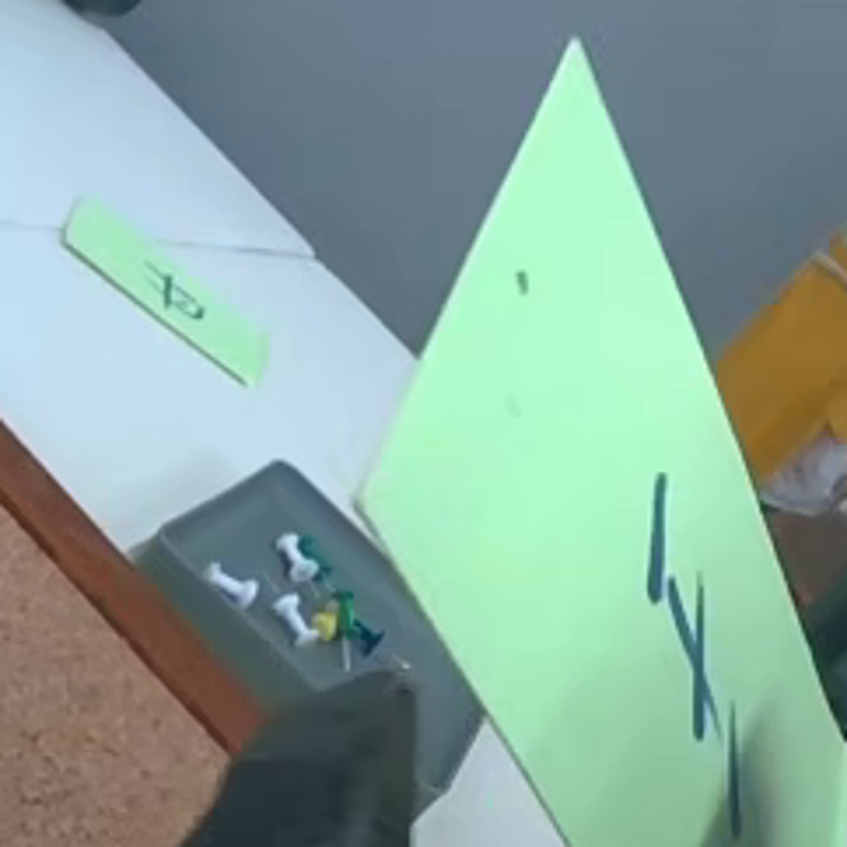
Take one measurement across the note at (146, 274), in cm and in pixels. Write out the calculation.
True span ≈ 7.7 cm
Edge pixels: (73, 215), (261, 367)
Span in the image = √((261 - 73)² + (367 - 215)²) = 242 px
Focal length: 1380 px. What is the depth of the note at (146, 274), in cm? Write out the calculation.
Distance from the camera = focal length · true span / span in the image = 1380 · 7.7 / 242 = 43.9 cm
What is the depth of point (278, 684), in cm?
32.5
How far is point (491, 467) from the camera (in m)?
0.086
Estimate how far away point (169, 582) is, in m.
0.318
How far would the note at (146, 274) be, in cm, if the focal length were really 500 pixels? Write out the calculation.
Distance from the camera = focal length · true span / span in the image = 500 · 7.7 / 242 = 15.9 cm
